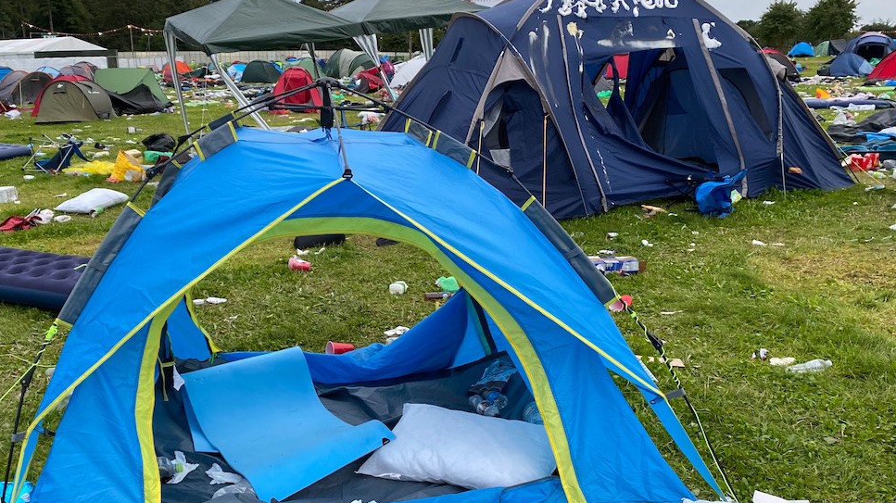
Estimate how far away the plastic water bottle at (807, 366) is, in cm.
399.2
